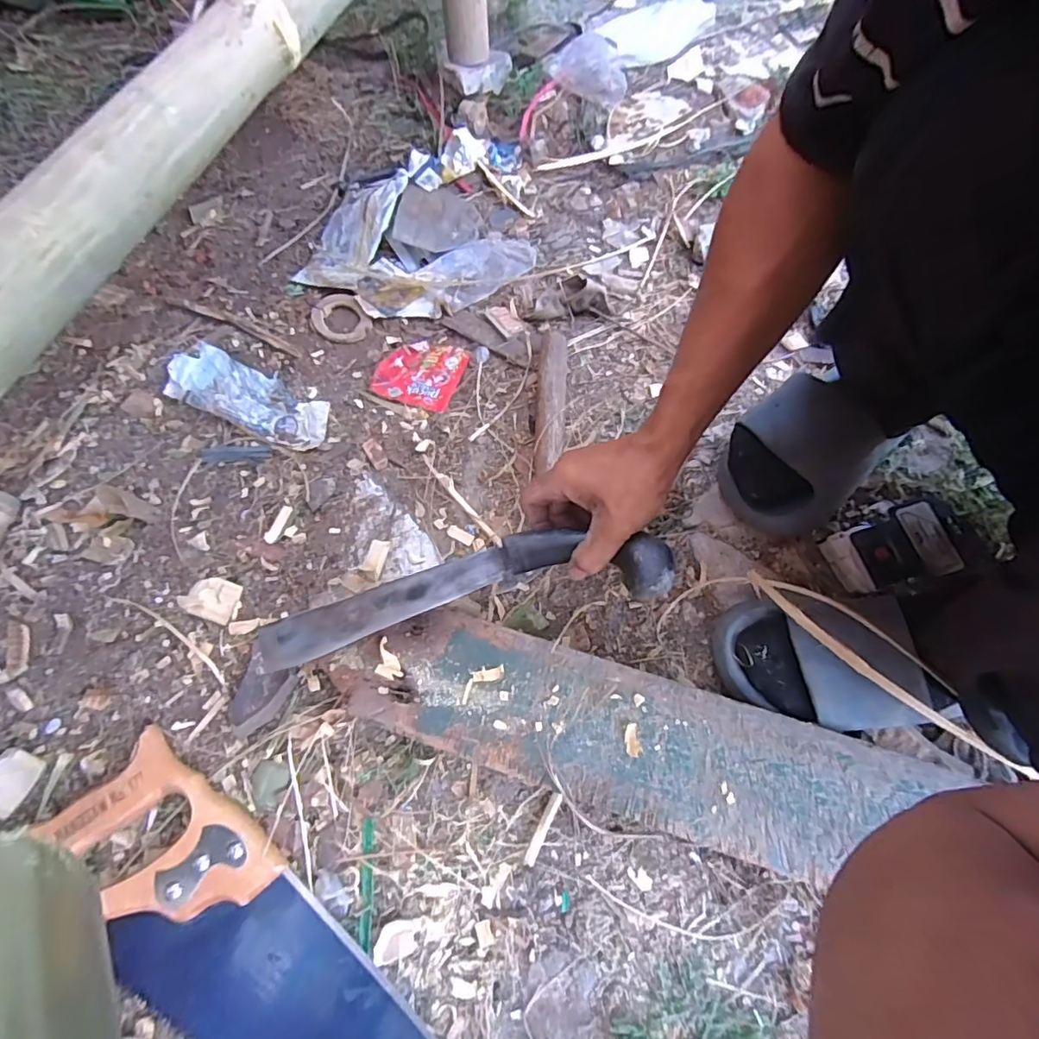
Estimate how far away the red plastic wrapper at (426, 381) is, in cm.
68.1
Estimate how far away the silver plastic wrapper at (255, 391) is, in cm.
64.3
